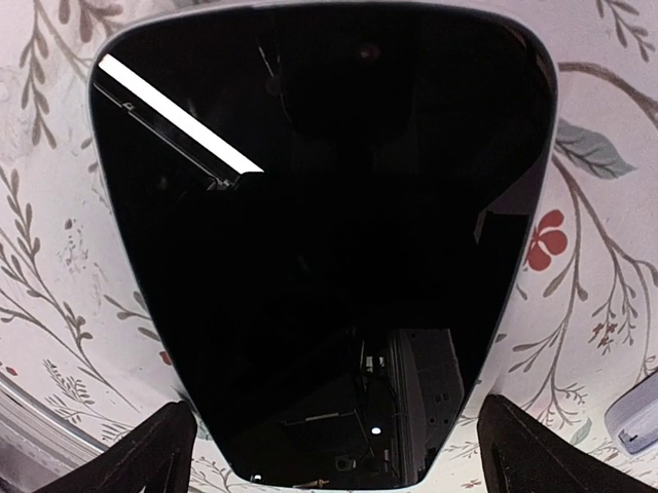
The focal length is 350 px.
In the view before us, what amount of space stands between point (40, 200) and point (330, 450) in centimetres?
11.0

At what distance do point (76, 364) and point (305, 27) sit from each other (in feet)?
0.39

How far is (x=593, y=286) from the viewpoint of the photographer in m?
0.07

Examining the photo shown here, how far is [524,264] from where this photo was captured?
0.07 metres

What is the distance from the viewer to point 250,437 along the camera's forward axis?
10.0cm

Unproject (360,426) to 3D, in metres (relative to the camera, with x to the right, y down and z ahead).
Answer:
(0.009, 0.054, 0.094)

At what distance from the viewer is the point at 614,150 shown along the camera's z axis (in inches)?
2.07

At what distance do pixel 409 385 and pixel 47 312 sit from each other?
0.11m

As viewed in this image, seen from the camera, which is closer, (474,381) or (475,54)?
(475,54)

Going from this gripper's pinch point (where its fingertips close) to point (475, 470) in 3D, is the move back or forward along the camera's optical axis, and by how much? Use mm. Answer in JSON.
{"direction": "forward", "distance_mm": 26}

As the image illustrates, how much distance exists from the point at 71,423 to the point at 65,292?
0.319 feet

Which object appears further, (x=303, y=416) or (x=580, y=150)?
(x=303, y=416)

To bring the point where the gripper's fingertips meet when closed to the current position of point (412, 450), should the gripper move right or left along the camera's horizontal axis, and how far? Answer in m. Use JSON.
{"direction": "right", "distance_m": 0.026}

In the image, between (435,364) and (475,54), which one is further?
(435,364)

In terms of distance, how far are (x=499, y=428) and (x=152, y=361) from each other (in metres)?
0.10

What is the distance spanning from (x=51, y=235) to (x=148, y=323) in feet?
0.11

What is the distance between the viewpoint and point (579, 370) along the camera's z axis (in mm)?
86

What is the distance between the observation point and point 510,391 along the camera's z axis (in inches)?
3.51

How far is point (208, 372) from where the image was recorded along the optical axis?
85 millimetres

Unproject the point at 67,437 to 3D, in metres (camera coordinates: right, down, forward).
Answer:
(-0.139, 0.102, 0.129)

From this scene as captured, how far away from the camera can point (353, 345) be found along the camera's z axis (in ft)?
0.25

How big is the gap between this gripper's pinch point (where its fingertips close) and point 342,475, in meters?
0.04

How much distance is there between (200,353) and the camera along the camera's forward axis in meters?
0.08

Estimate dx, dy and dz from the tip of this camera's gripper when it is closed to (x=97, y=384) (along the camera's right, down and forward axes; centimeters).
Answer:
(-8.3, -0.3, 0.3)

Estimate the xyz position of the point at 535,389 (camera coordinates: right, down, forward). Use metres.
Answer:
(0.063, 0.045, 0.089)
